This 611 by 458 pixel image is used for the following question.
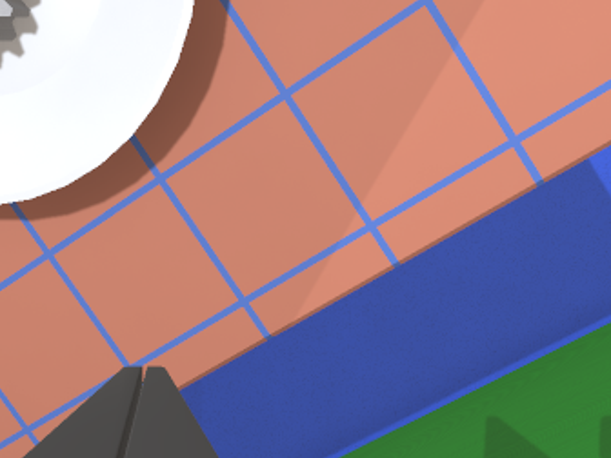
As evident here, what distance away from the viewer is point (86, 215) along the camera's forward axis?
0.280 metres

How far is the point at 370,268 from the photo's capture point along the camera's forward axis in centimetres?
27.5

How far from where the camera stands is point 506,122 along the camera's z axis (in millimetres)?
259

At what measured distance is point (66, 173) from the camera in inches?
9.95

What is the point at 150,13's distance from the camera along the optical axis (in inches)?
9.64

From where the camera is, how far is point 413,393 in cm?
94.1

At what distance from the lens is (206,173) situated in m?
0.272

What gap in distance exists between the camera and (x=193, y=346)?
289 mm
